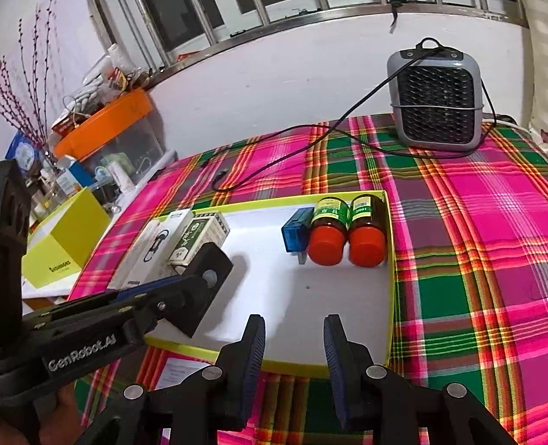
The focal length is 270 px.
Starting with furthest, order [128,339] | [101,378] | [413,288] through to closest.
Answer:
[101,378]
[413,288]
[128,339]

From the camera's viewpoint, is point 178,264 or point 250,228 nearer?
point 178,264

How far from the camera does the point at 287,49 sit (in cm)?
53.4

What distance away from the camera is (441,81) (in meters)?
0.228

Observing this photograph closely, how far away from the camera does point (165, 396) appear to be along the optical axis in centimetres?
6.7

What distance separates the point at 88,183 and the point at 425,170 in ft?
2.404

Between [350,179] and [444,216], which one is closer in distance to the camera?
[444,216]

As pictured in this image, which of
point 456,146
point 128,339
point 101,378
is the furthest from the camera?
point 456,146

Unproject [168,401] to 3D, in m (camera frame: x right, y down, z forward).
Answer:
(-0.035, 0.055, 0.065)

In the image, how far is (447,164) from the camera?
267mm

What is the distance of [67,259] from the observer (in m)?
0.377

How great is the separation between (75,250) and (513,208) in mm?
640

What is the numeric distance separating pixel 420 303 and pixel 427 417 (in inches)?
4.76

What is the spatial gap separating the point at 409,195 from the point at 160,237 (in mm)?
258

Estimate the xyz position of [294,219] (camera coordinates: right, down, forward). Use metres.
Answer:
(0.017, -0.003, 0.220)

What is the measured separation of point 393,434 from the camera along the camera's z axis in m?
0.044

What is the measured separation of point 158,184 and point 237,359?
519 mm

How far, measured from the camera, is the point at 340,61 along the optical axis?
1.738 feet

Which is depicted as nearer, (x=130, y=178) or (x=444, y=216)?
(x=444, y=216)

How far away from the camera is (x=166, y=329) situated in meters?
0.217

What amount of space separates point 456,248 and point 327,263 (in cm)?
11.1

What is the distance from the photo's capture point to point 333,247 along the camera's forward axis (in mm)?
194

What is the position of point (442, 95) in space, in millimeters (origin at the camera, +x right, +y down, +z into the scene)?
(189, -155, 237)
